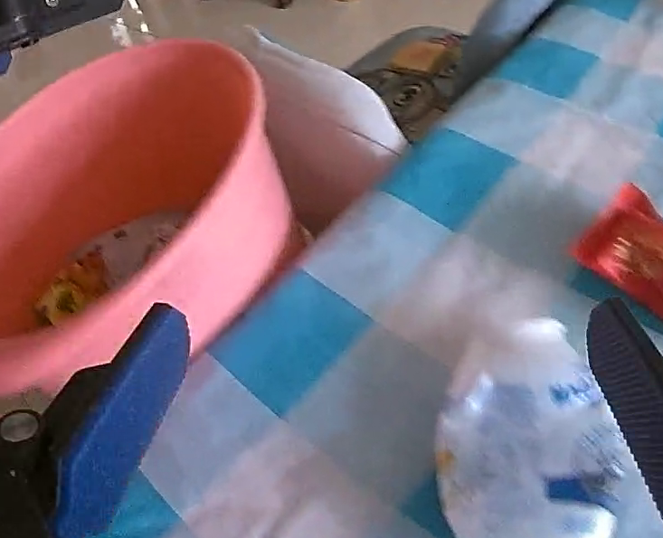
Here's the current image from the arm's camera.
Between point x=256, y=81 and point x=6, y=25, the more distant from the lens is point x=256, y=81.
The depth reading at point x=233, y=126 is 12.1 inches.
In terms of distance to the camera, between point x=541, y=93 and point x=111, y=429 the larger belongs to point x=541, y=93.
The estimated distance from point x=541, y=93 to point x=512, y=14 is 3.8 inches.
